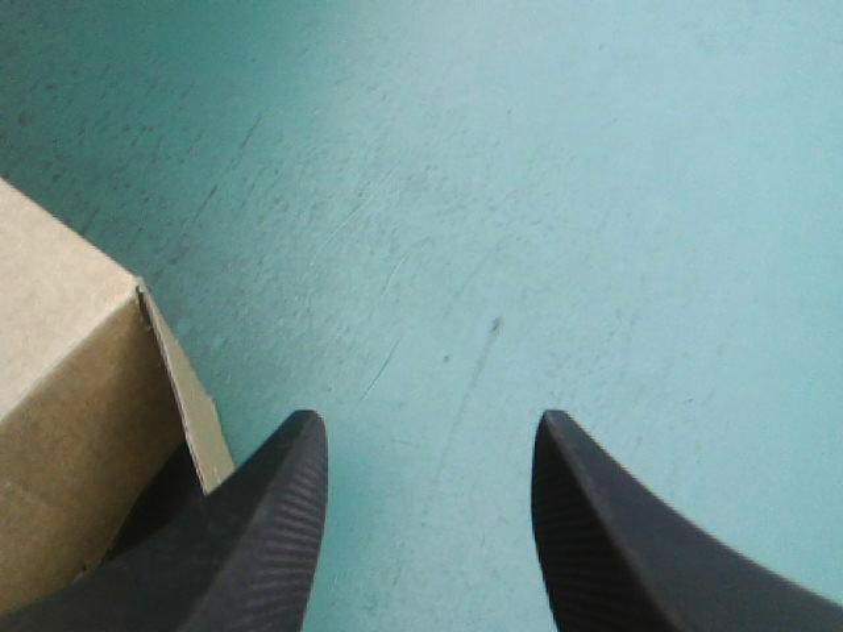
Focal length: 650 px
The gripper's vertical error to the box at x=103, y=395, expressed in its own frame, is 1.2 inches down.
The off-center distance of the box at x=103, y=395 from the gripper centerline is 3.9 inches to the left.
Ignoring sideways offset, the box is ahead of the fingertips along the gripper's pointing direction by 3.0 inches.
